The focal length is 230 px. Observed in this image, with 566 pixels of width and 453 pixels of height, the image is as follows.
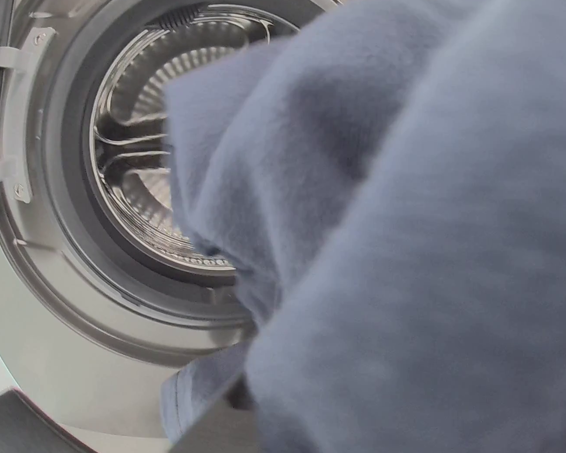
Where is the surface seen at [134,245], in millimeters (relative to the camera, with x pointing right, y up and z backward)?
(-162, -23, -228)

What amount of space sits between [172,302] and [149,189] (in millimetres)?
318

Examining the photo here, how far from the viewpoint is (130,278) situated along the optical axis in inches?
7.27

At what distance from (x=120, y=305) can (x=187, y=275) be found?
83mm

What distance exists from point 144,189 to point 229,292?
1.044 feet

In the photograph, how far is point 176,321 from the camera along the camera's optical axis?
208 millimetres

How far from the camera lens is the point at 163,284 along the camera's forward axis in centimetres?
21.9

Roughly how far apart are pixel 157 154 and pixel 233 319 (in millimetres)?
350

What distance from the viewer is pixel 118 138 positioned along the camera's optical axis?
0.369 meters

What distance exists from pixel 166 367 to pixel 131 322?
69mm

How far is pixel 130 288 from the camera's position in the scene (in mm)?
184

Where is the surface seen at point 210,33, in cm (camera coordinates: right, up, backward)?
(-15.4, 36.6, -34.5)

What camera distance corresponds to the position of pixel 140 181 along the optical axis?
41.8 cm

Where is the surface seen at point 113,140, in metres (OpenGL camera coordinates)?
(-0.327, 0.155, -0.367)

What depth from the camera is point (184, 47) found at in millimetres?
343

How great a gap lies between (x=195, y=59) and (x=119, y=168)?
25.5cm

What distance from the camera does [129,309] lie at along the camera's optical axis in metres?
0.189

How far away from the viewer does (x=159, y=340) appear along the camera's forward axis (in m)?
0.212
